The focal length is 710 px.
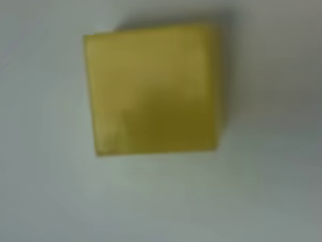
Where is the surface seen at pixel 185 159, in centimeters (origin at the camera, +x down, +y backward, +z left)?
(1.6, -28.6, -1.0)

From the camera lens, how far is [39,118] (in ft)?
0.963

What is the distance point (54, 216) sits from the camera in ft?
0.970

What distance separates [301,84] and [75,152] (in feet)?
0.308

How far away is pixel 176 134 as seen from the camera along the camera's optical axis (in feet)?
0.789

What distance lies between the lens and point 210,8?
281mm

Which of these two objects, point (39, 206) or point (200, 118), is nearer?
point (200, 118)

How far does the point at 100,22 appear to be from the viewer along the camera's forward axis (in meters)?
0.287

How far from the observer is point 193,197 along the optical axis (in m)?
0.286

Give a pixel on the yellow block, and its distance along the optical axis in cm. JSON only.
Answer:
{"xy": [154, 90], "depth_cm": 24.0}

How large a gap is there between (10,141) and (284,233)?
0.118 m

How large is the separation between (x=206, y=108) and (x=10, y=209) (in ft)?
0.352

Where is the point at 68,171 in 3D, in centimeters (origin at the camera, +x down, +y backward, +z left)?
(2.1, -29.4, 3.9)

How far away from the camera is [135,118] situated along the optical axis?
0.794 feet

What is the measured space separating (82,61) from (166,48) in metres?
0.061

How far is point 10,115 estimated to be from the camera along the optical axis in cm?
29.5
